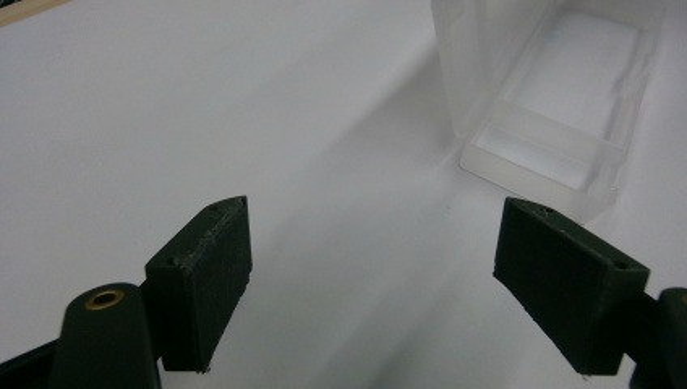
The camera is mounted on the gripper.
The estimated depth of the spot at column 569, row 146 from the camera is 0.207 m.
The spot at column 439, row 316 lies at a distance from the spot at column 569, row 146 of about 0.134 m.
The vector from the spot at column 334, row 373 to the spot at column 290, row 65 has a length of 0.200 m.
